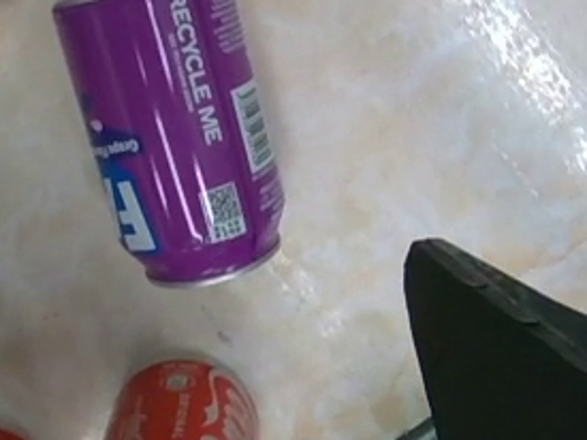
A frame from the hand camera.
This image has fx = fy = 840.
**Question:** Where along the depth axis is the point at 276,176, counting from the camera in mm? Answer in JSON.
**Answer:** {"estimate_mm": 309}

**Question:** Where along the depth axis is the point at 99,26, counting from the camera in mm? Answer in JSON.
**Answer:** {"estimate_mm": 266}

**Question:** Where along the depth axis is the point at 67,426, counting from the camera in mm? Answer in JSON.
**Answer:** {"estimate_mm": 385}

